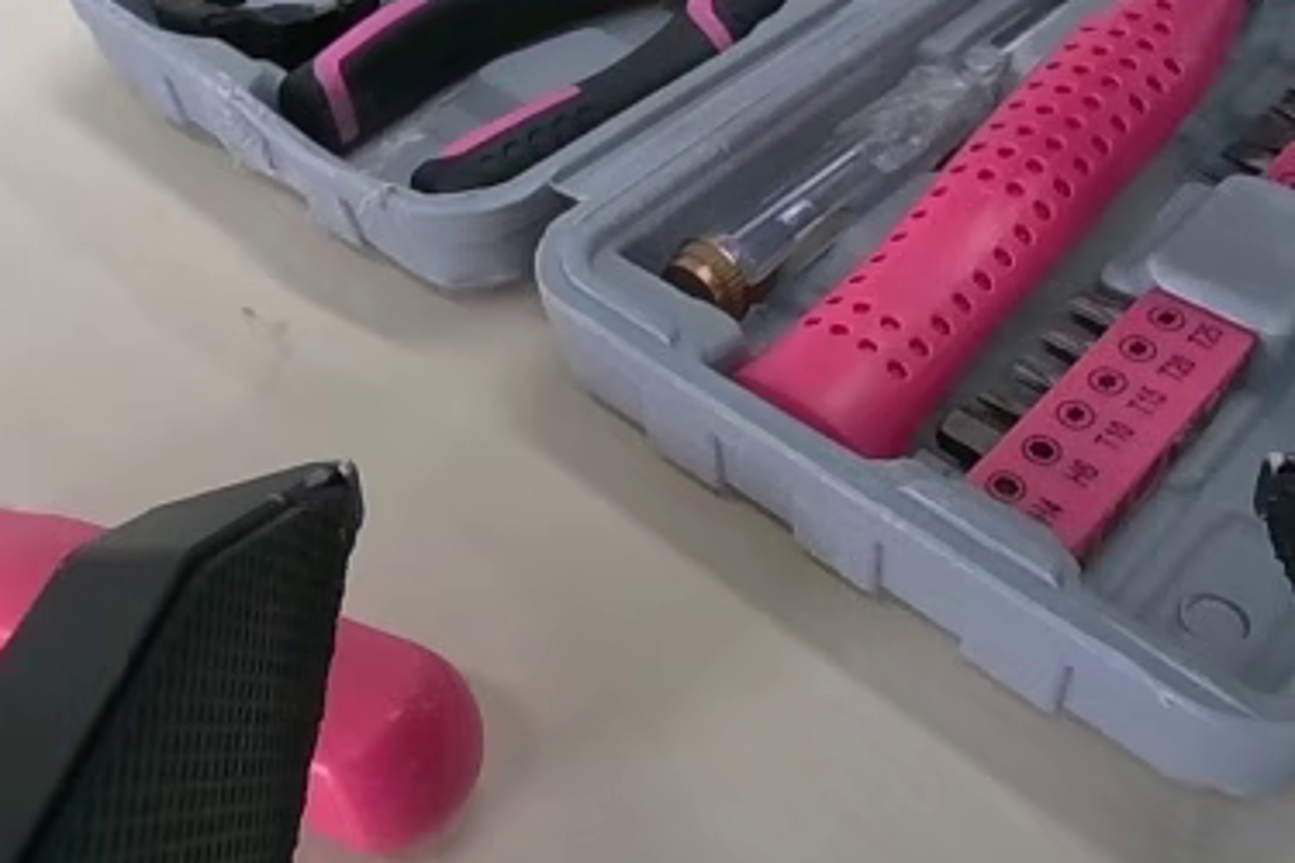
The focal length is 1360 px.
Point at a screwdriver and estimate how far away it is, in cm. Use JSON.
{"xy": [889, 340], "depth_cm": 17.7}
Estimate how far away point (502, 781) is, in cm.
15.9
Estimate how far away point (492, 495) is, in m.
0.191
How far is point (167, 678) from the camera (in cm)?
6.9
